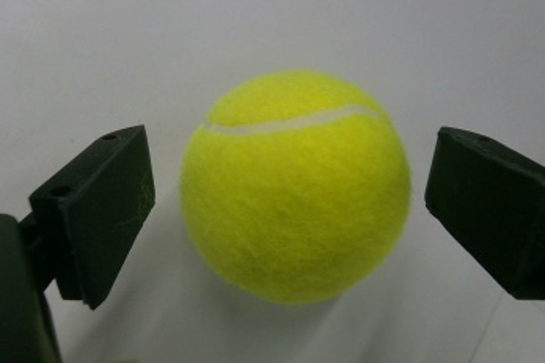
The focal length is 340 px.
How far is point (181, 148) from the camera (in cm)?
13.4
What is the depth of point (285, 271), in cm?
7.7
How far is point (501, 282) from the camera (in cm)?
7.6
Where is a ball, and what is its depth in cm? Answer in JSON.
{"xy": [297, 184], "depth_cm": 7.2}
